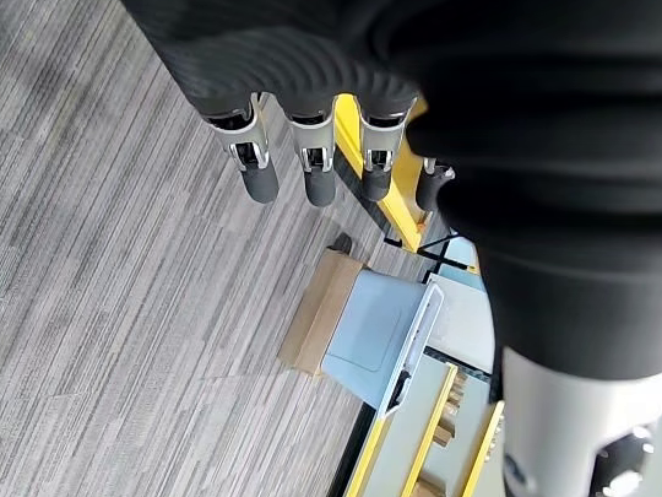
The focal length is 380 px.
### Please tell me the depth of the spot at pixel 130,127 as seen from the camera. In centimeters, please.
It's 55.6 centimetres away.

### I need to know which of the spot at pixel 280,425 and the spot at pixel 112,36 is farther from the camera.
The spot at pixel 280,425 is further away.

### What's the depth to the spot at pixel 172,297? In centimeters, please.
Somewhere near 70.7 centimetres.

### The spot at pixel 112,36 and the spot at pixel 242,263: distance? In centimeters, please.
44.6 centimetres

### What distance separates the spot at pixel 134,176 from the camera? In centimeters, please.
It's about 58.3 centimetres away.

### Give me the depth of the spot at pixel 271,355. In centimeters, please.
I'd say 101.2 centimetres.

